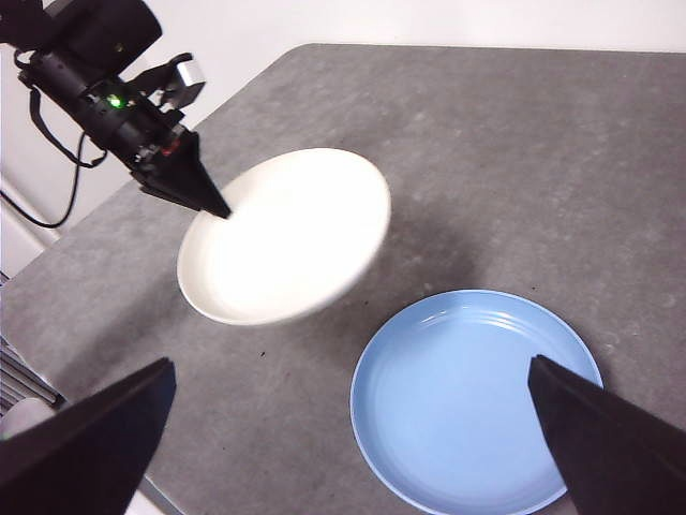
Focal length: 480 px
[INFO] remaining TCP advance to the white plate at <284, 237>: 30.5 centimetres
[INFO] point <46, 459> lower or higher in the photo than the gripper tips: Lower
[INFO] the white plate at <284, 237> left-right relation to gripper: Left
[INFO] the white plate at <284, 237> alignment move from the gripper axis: Left by 6.0 centimetres / down by 6.9 centimetres
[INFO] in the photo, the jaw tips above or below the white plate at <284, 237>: Below
